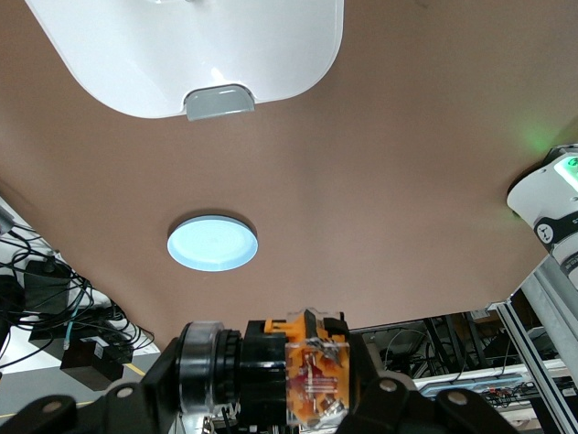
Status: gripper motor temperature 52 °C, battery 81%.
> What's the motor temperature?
The gripper motor is at 52 °C.
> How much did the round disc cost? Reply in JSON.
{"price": null, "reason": "can't tell from the photo"}
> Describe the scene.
A plain brown surface holds a pale blue disc and a large, glossy white object with a grey tab. Part of a gripper with an orange section under a clear cover is in the foreground. Tangled black cables lie to the left, and a white machine part with a green light and a metal frame are on the right.
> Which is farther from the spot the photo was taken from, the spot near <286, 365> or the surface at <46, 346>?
the surface at <46, 346>
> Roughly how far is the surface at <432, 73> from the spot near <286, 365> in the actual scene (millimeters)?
495 millimeters
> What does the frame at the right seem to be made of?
Metal, probably aluminium
